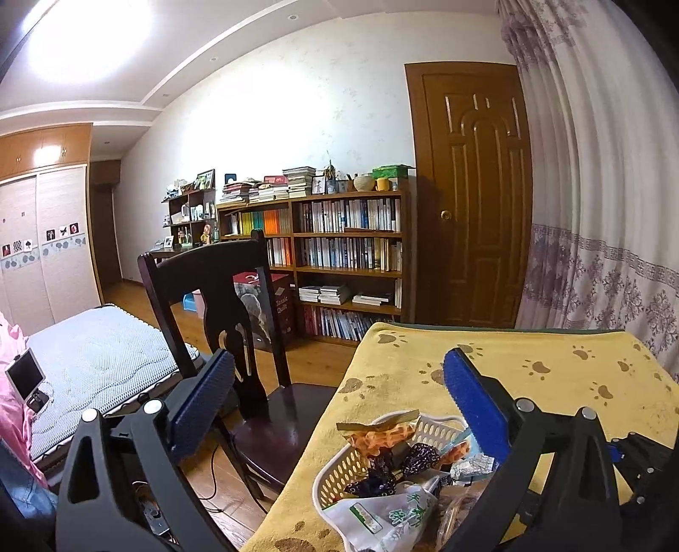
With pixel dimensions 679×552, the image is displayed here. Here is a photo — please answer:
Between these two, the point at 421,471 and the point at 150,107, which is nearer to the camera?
the point at 421,471

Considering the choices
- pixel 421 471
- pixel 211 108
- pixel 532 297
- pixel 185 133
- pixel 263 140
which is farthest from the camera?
pixel 185 133

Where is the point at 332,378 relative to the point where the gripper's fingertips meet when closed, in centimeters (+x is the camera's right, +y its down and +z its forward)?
(-3.2, 60.3, 145.3)

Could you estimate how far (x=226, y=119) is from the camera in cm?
218.0

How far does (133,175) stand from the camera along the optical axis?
10.694ft

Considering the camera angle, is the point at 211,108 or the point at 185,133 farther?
the point at 185,133

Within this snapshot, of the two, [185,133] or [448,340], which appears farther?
[185,133]

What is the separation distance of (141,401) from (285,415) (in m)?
0.673

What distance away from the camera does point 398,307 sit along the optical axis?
5.667 feet

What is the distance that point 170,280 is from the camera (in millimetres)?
507

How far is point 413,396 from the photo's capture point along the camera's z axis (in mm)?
373

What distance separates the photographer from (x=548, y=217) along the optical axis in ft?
3.520

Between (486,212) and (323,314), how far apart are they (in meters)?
1.400

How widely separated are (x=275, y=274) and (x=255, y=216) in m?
0.554

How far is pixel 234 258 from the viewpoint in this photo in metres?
0.698

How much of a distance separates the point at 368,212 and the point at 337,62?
135.0 centimetres

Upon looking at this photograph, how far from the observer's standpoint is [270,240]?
2.083 m

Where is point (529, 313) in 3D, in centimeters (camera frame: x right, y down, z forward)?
(119.9, 21.8, 130.0)

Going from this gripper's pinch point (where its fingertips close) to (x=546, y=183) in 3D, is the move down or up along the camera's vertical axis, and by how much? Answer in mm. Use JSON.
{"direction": "up", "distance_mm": 560}

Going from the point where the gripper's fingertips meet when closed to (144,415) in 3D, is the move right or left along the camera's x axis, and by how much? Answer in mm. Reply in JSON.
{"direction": "left", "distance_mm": 62}

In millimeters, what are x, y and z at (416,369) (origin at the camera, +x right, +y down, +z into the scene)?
(143, 164, 436)

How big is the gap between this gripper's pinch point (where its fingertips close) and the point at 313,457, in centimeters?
22.8

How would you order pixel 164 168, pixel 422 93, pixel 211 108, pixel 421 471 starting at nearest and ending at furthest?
pixel 421 471, pixel 422 93, pixel 211 108, pixel 164 168

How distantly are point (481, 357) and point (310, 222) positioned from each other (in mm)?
1610

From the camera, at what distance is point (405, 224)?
159.4cm

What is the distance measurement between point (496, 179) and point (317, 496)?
1860mm

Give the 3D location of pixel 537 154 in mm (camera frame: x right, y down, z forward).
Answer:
(1162, -718, 1054)
